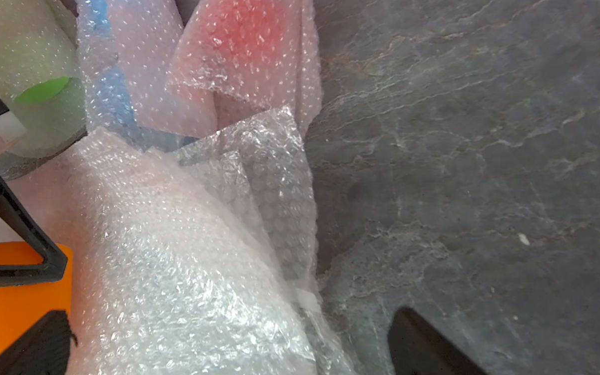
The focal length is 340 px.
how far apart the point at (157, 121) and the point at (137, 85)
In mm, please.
28 millimetres
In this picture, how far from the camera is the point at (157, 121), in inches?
7.7 inches
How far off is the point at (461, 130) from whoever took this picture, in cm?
24.9 centimetres
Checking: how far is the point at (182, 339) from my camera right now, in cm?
20.8 centimetres
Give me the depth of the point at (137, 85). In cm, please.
19.7 centimetres
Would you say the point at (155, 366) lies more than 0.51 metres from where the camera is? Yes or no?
no
